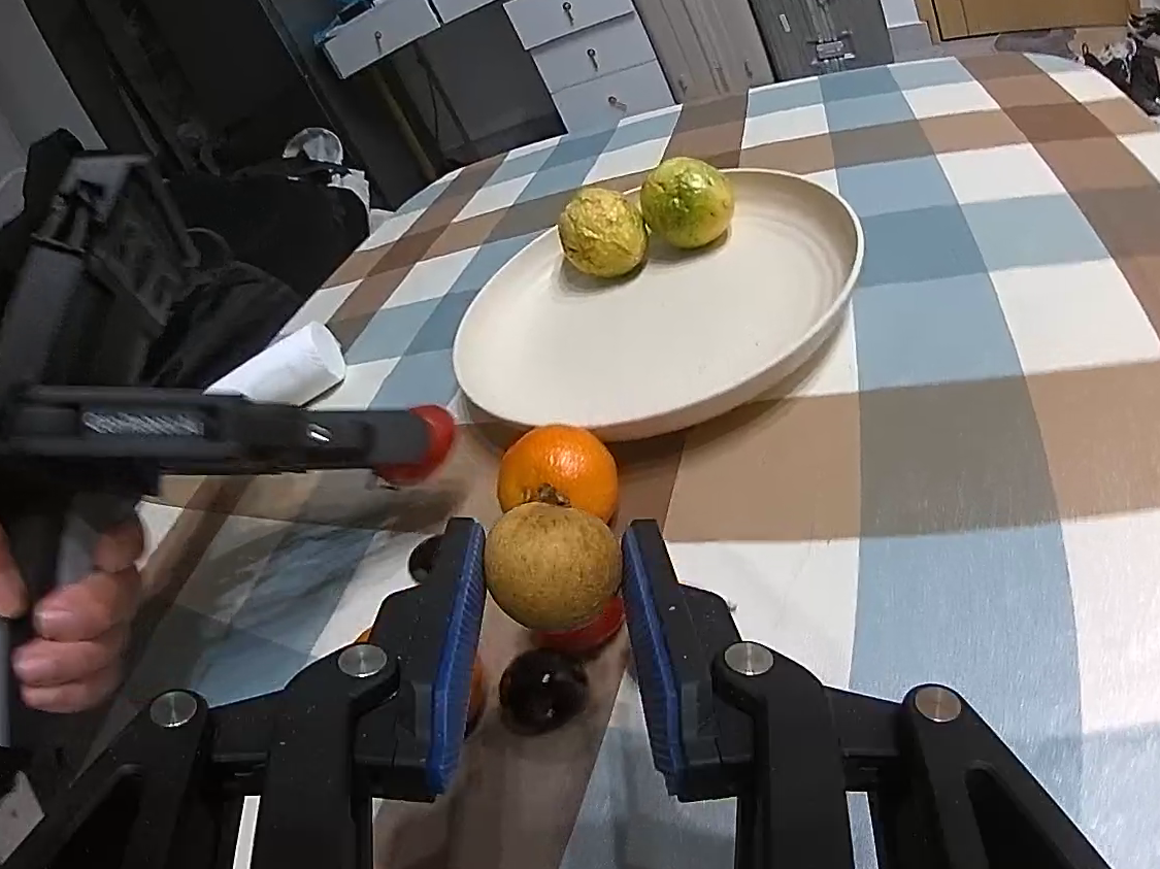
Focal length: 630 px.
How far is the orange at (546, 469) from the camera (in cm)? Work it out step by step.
Physical span ~ 3.9 cm
Endpoints: (500, 465), (617, 476)
Span in the image = sqrt((617 - 500)**2 + (476 - 465)**2) = 118 px
Distance = focal length * physical span / span in the image = 630 * 3.9 / 118 = 20.8 cm
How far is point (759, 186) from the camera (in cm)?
31.4
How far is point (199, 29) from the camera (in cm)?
176.5
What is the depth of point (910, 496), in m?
0.17
